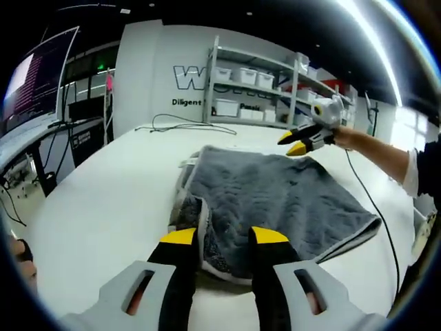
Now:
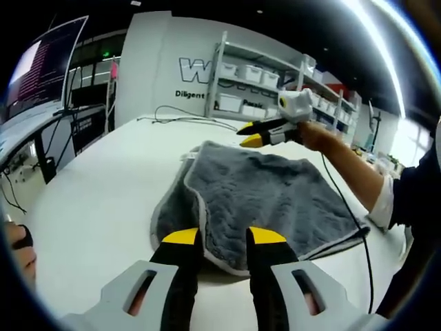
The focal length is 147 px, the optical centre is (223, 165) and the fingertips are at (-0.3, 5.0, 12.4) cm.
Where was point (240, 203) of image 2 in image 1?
[247, 206]
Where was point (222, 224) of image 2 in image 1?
[229, 230]
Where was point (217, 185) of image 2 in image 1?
[220, 190]
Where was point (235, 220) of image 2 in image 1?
[243, 225]
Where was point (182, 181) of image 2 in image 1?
[183, 187]
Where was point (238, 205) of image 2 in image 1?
[244, 210]
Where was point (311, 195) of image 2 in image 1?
[319, 193]
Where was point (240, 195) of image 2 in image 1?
[246, 198]
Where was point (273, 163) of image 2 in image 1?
[277, 163]
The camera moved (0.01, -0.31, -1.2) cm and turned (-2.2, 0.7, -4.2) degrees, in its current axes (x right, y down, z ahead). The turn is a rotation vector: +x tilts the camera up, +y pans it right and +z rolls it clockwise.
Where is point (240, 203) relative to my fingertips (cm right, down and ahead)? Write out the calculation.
Same point in image 1: (247, 206)
Lens distortion: small
Corrected for the turn = (247, 206) rotated by (2.2, -0.7, 4.2) degrees = (242, 201)
Shift in x = 242 − 240 = 2 px, too small to triangulate
Depth ≈ 20.0 cm
Right of the camera ≈ 2.5 cm
Down from the camera ≈ 5.3 cm
Offset = (right, down, depth) − fingertips = (2.5, 5.3, 20.0) − (-0.3, 5.0, 12.4) = (2.8, 0.3, 7.6) cm
Would the fingertips close on that exact spot? no
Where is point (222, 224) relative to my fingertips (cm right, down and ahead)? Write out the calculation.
Same point in image 1: (229, 230)
Lens distortion: small
Corrected for the turn = (229, 230) rotated by (2.2, -0.7, 4.2) degrees = (223, 224)
Shift in x = 223 − 222 = 1 px, too small to triangulate
Depth ≈ 15.9 cm
Right of the camera ≈ -0.1 cm
Down from the camera ≈ 6.8 cm
Offset = (right, down, depth) − fingertips = (-0.1, 6.8, 15.9) − (-0.3, 5.0, 12.4) = (0.2, 1.8, 3.5) cm
Would the fingertips close on that exact spot? no
